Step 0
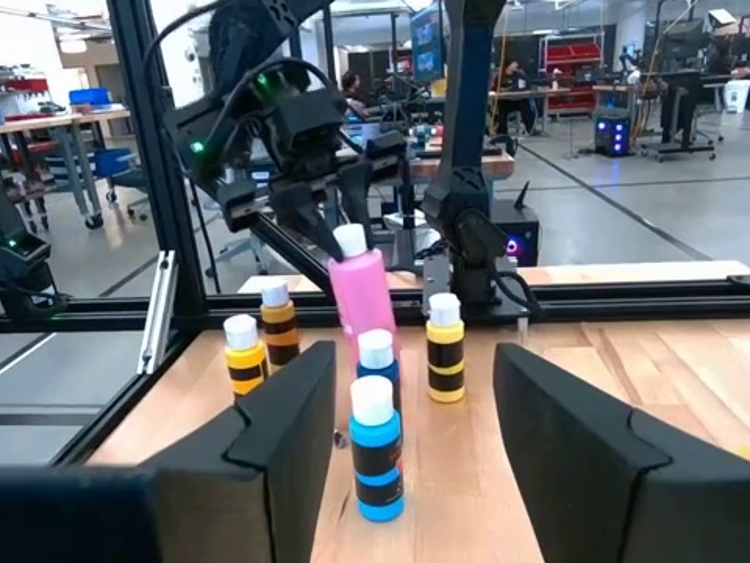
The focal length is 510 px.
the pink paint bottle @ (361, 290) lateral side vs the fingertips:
Left
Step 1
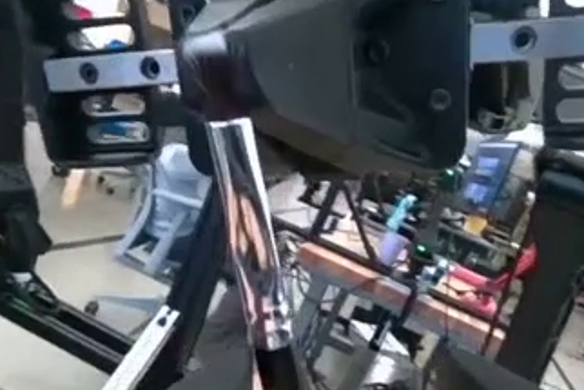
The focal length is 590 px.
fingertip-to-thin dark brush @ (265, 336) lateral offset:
Left 1.6 cm
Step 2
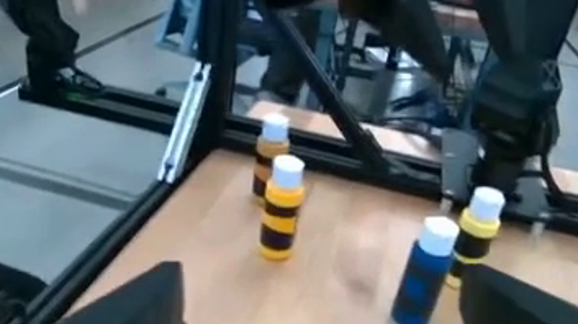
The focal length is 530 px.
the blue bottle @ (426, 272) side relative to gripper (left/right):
Right
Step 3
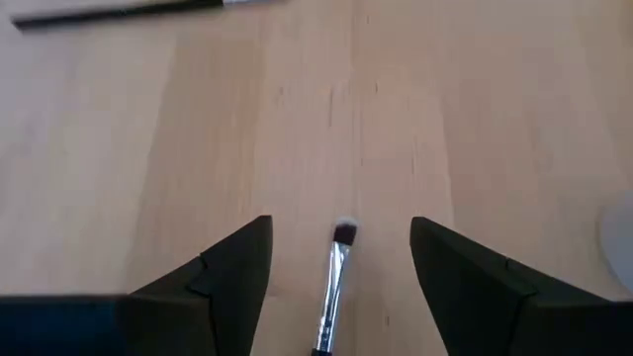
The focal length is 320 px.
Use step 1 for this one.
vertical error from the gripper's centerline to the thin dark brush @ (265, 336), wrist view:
Up 0.9 cm
